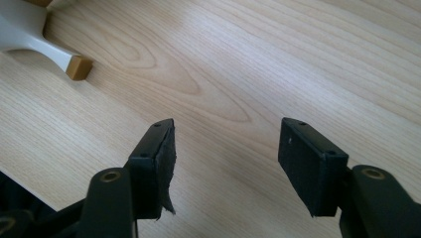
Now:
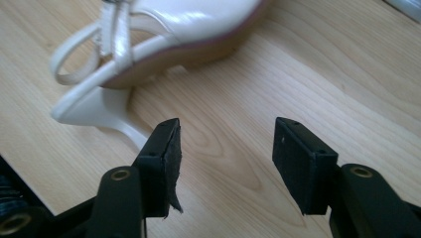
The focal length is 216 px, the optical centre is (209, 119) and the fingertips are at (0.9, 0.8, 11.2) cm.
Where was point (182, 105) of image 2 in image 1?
[108, 24]
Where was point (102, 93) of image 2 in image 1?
out of view
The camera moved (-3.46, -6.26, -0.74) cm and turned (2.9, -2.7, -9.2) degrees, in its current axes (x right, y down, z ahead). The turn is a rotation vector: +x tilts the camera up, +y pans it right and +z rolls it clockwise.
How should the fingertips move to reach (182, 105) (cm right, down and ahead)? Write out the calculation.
Match in image 1: (108, 24)
Lens distortion: small
Corrected for the turn = (108, 24) rotated by (-2.9, 2.7, 9.2) degrees = (137, 25)
Disparity in y = 25 - 105 = -80 px
Pixels from centre = 25 - 119 = -94 px
Depth = (focal length * move down - pixels from centre * move ahead) / disparity = (216 * (-6.26) - (-94) * (-0.74)) / (-80) = (-1352.16 - 69.56) / (-80) = -1421.72 / (-80) = 17.8 cm
Right of the camera = (x - centre x) * depth / focal length = (182 - 209) * 17.8 / 216 = -2.2 cm
Down from the camera = (y - centre y) * depth / focal length = (105 - 119) * 17.8 / 216 = -1.2 cm
From the fingertips = (right, down, depth) - fingertips = (-2.2, -1.2, 17.8) - (0.9, 0.8, 11.2) = (-3.1, -2.0, 6.6) cm
Between the fingers? no
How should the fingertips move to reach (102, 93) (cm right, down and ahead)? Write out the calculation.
Match in image 1: out of view, so can't triangulate
Estimated depth ~ 13.2 cm
Right of the camera = (x - centre x) * depth / focal length = (102 - 209) * 13.2 / 216 = -6.5 cm
Down from the camera = (y - centre y) * depth / focal length = (93 - 119) * 13.2 / 216 = -1.6 cm
From the fingertips = (right, down, depth) - fingertips = (-6.5, -1.6, 13.2) - (0.9, 0.8, 11.2) = (-7.4, -2.4, 2.0) cm
Between the fingers? no
